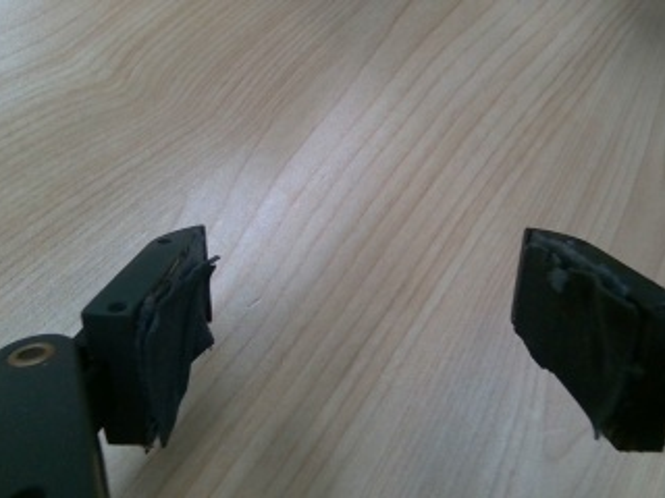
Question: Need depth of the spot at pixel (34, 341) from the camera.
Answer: The camera is 6 cm from the spot at pixel (34, 341).

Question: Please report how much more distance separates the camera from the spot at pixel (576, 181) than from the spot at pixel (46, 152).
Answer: About 4 cm further away.

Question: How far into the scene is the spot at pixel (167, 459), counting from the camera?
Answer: Around 11 cm.

